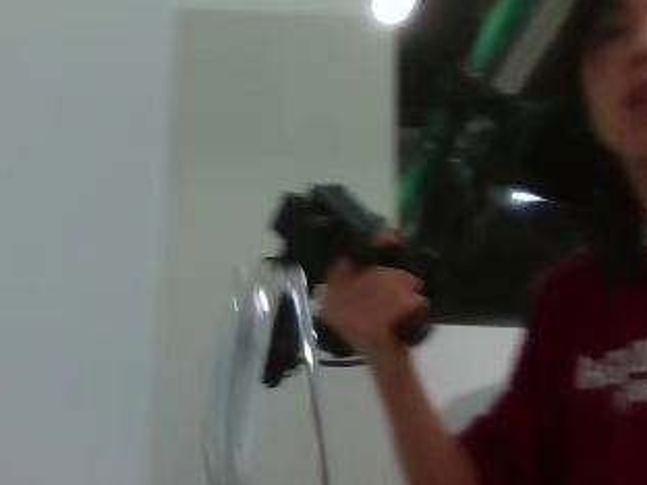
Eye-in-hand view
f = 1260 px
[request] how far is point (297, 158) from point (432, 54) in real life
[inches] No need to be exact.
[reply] 158
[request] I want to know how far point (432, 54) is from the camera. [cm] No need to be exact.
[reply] 592
